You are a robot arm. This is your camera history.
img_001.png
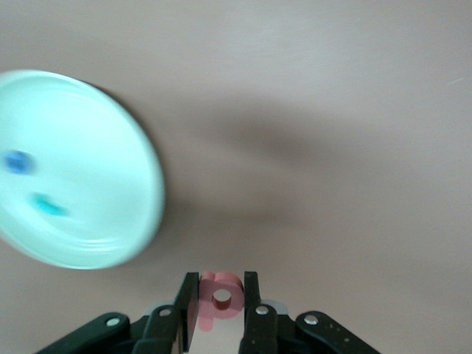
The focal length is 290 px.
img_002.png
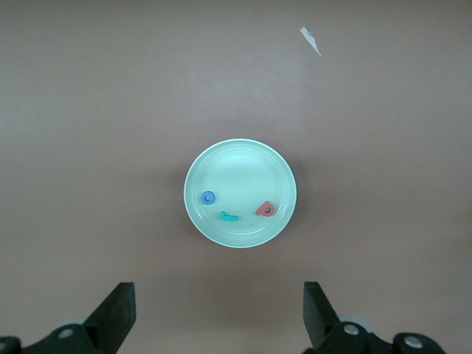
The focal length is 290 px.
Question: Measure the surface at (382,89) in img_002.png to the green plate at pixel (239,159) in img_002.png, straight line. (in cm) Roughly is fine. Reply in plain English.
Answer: Roughly 27 cm.

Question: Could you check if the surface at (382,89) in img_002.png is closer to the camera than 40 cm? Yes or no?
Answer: No

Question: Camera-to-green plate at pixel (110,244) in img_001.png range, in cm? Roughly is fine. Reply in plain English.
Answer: Close to 31 cm.

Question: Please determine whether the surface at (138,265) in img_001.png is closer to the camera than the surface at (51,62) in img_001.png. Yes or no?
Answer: No

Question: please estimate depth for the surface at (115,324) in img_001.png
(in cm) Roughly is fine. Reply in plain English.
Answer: Its depth is about 11 cm.

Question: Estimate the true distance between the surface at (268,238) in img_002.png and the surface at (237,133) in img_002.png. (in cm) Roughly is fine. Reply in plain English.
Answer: Roughly 20 cm.

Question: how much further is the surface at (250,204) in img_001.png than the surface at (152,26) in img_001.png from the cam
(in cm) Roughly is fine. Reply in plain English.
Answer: Depth difference is 4 cm.

